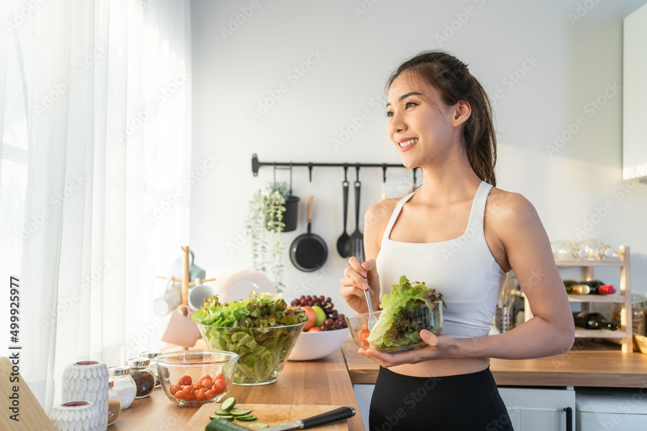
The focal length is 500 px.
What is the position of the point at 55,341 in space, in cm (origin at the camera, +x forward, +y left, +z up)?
(102, 55, -26)

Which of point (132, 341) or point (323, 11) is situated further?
point (323, 11)

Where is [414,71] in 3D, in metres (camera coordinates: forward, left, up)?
(1.08, -0.20, 0.32)

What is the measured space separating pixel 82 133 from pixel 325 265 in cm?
141

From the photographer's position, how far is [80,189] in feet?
3.65

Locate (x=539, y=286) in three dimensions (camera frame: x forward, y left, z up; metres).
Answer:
(0.91, -0.39, -0.13)

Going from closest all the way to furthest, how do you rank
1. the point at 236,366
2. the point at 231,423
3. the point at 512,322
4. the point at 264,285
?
the point at 231,423, the point at 236,366, the point at 264,285, the point at 512,322

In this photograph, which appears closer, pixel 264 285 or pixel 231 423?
pixel 231 423

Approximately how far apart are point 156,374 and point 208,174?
1.24 meters

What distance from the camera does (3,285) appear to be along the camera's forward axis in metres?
0.91

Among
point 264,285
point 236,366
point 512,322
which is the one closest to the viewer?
point 236,366

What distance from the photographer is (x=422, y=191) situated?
116 cm

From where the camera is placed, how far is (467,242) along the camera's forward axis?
37.9 inches

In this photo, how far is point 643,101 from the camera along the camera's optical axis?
7.04 ft

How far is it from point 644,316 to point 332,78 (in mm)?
1723

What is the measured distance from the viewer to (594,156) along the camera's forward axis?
2328 mm

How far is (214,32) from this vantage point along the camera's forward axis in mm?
2387

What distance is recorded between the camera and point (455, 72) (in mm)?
1081

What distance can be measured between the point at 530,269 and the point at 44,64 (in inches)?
40.8

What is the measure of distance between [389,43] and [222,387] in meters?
1.86

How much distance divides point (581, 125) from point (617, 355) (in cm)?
106

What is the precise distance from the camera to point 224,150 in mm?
2371

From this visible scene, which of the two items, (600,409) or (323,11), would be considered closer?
(600,409)
